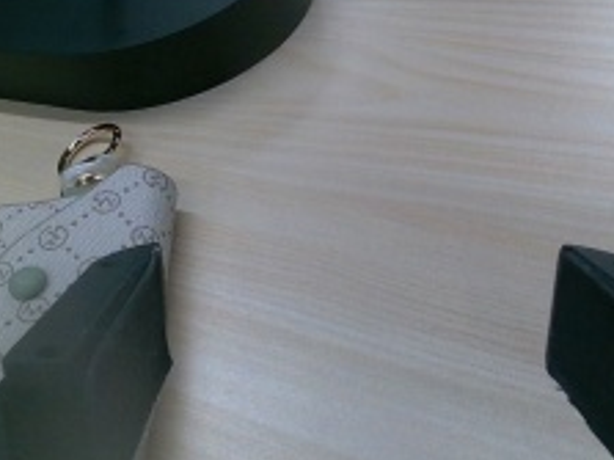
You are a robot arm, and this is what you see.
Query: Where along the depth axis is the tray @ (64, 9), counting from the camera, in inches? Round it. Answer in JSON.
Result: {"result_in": 12}
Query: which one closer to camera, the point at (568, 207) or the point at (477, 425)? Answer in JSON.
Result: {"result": "point at (477, 425)"}
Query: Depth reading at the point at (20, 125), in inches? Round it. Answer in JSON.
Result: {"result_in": 10}
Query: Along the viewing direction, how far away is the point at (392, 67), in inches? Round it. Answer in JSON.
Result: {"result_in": 9}
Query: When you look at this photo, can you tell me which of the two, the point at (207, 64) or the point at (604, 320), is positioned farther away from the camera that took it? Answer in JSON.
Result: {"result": "point at (207, 64)"}
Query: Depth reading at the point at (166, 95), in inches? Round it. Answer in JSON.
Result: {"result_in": 10}
